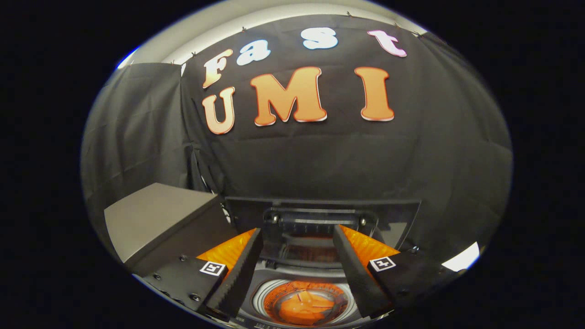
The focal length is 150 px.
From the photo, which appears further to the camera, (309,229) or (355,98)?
(355,98)

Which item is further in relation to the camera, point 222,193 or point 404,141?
point 222,193

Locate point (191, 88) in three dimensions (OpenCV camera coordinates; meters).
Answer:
(-0.917, -0.816, 0.856)

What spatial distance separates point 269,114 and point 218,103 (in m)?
0.435

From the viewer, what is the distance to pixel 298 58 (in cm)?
56.6

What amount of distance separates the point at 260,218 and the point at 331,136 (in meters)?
0.544

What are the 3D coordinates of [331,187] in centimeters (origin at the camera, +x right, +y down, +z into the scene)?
(18.0, 9.9, 76.9)

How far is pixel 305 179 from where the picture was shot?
804 mm

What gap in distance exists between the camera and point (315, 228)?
0.241 meters

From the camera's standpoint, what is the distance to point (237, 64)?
2.176 feet

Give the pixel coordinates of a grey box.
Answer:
[155, 219]

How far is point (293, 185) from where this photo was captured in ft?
2.776

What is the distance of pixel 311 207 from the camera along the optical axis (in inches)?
9.69

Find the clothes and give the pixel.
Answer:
(306, 306)

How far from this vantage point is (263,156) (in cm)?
84.4

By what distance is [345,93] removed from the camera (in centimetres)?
57.4

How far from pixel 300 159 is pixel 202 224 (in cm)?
59.7

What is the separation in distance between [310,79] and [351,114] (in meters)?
0.276

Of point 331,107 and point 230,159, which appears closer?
point 331,107

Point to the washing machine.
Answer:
(304, 278)
